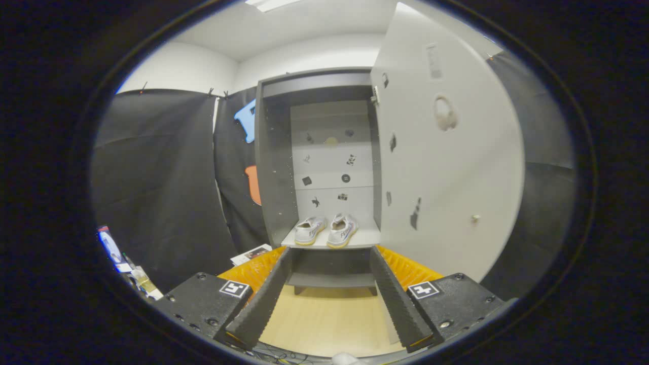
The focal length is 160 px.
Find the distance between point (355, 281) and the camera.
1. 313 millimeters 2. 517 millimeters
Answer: 2. 517 millimeters
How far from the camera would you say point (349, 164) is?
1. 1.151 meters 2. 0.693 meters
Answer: 2. 0.693 meters
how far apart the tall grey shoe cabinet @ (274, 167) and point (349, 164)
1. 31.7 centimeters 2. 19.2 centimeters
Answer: 1. 31.7 centimeters
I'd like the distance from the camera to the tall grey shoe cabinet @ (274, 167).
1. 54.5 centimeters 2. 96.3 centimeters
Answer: 1. 54.5 centimeters
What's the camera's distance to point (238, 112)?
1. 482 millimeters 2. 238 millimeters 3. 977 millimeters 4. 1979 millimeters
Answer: 3. 977 millimeters
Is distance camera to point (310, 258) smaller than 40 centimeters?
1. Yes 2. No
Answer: 2. No
